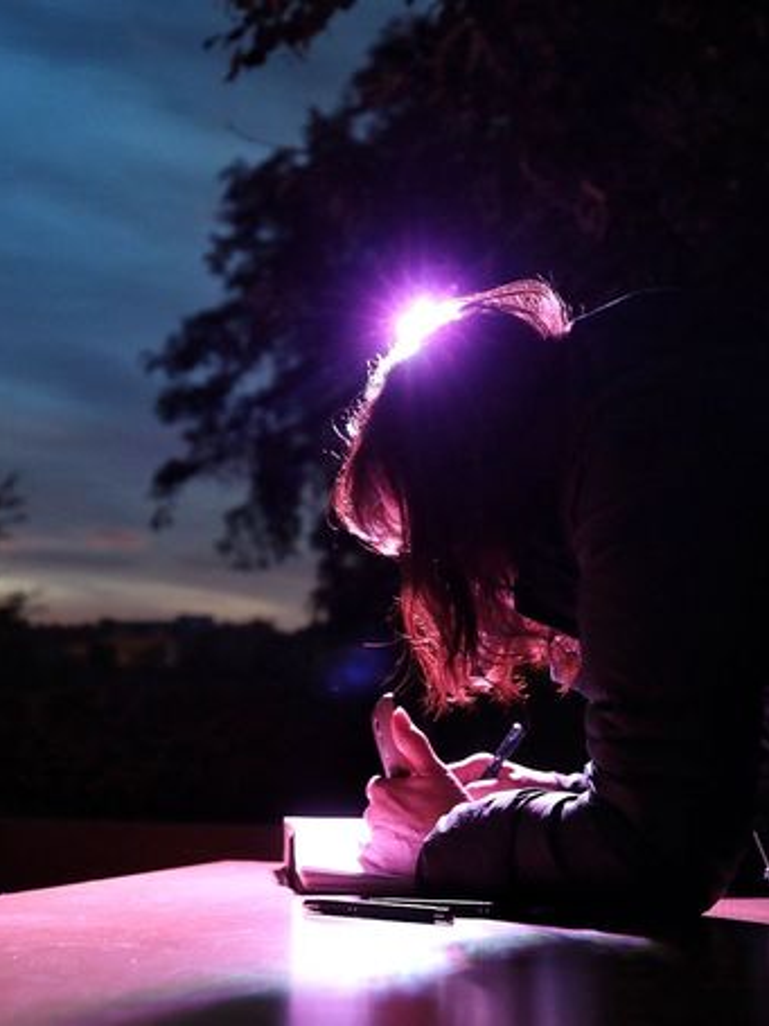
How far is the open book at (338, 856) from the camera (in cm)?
157.2
